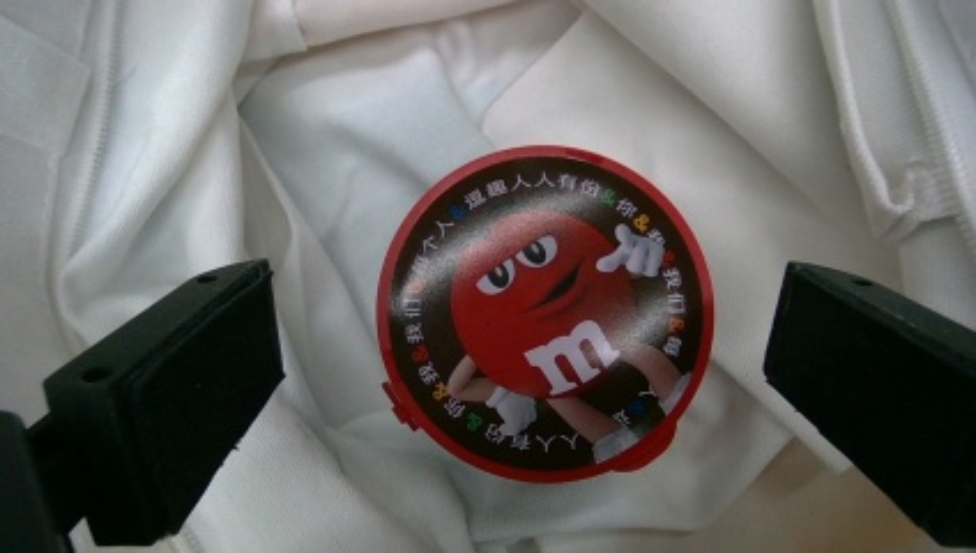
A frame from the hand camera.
In the real world, how wide is the round red candy tin in centimeters? 6.3
